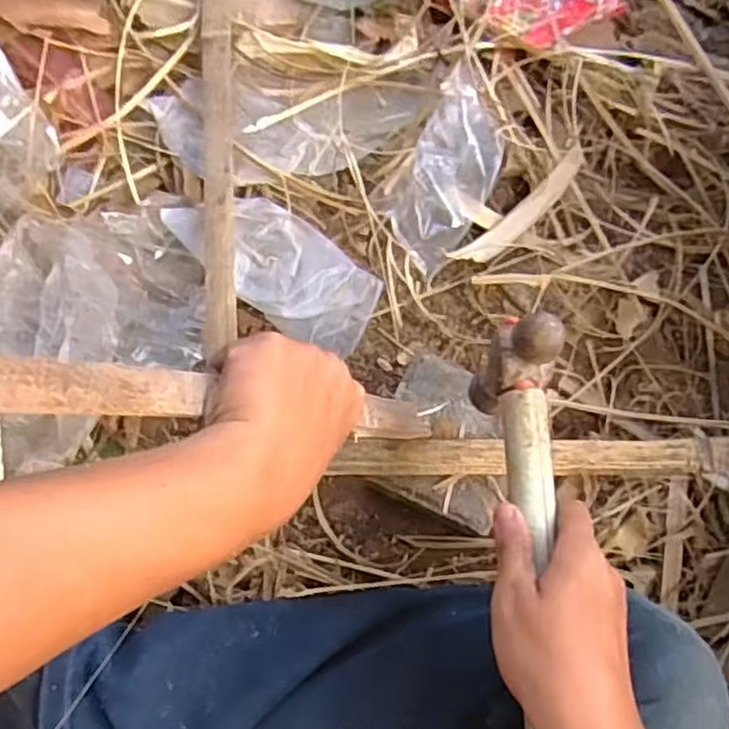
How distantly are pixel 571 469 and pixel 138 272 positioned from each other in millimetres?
356

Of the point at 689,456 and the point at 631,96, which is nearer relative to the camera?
the point at 689,456

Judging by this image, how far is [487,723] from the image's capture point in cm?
37.5

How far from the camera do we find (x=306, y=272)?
581 mm

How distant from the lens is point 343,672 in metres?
0.430

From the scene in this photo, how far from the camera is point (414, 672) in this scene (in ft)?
1.348

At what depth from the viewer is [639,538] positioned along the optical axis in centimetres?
51.0

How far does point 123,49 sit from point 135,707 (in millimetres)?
522

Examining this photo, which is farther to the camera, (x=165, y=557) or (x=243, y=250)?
(x=243, y=250)

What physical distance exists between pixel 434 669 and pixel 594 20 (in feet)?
1.735

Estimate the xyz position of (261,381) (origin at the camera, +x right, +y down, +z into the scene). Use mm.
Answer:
(-47, 11, 346)

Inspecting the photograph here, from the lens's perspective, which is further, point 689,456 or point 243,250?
point 243,250

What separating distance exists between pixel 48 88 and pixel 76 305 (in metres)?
0.213

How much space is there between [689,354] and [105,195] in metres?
0.481

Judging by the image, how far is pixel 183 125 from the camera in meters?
0.627

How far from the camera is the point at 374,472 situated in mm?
474

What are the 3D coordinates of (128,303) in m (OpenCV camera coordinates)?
(-0.170, -0.039, 0.562)

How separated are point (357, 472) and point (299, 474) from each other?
0.138 metres

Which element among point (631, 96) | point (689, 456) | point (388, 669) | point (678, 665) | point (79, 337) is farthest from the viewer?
point (631, 96)

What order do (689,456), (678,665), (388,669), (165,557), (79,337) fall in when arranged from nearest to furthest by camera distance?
1. (165,557)
2. (678,665)
3. (388,669)
4. (689,456)
5. (79,337)

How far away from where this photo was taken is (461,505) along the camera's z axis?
473 millimetres

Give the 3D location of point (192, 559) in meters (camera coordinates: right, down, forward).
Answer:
(-0.068, 0.079, 0.289)

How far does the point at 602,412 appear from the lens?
21.06 inches
